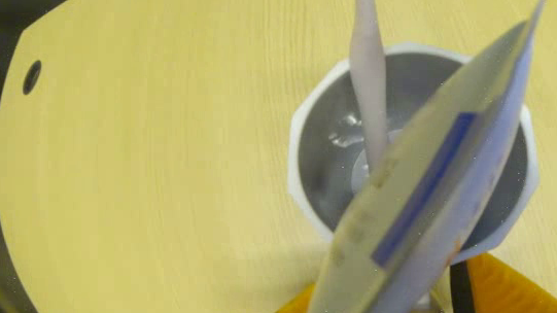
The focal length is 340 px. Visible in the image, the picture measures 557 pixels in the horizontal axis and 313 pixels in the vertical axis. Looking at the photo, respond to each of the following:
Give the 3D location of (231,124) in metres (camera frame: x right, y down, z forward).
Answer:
(-0.041, -0.029, 0.278)

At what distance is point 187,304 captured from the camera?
258 mm

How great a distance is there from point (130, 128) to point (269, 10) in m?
0.189

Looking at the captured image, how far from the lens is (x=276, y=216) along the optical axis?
0.248 m

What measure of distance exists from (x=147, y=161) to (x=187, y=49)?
0.126m

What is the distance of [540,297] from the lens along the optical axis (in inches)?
3.00

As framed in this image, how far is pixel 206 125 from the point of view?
28.5 cm

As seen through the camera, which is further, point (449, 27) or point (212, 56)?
point (212, 56)

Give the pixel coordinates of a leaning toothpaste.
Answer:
(425, 197)

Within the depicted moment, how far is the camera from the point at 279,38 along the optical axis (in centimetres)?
28.2

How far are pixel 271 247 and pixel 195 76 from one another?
7.15 inches

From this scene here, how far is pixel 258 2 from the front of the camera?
30.0cm

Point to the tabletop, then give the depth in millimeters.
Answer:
[163,143], 295 millimeters

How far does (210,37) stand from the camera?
307 mm

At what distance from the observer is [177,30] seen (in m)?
0.326

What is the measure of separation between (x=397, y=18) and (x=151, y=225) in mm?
302

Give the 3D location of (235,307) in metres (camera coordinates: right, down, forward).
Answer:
(-0.047, 0.136, 0.243)

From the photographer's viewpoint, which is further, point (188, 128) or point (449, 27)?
point (188, 128)
